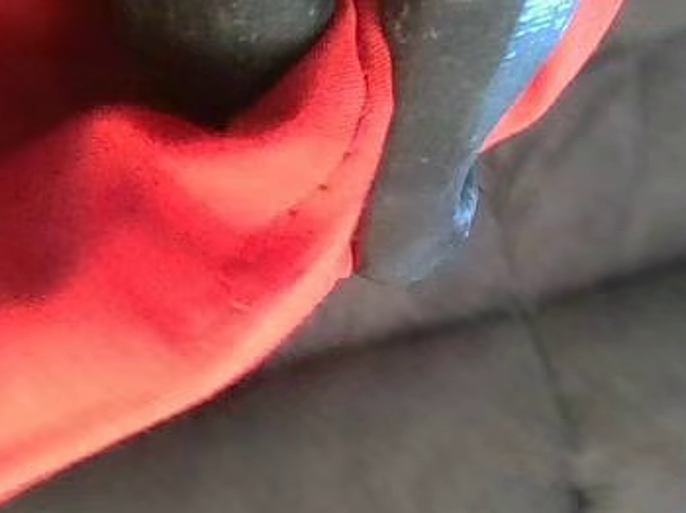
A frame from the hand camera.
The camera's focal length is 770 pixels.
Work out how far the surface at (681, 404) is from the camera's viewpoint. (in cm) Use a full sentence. The surface at (681, 404) sits 66.5 cm from the camera.
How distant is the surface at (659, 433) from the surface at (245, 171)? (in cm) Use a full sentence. The surface at (245, 171) and the surface at (659, 433) are 67.6 cm apart.
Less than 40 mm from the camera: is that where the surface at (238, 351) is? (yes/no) no
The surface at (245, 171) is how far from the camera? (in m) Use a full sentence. Relative to the camera, the surface at (245, 171) sits at a depth of 0.058 m.
